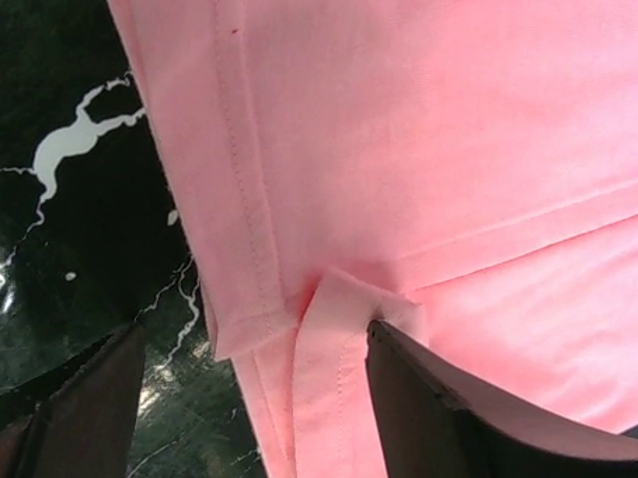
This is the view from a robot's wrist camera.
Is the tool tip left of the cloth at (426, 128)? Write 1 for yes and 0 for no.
1
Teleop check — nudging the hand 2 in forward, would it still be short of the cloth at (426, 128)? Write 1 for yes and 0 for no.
0
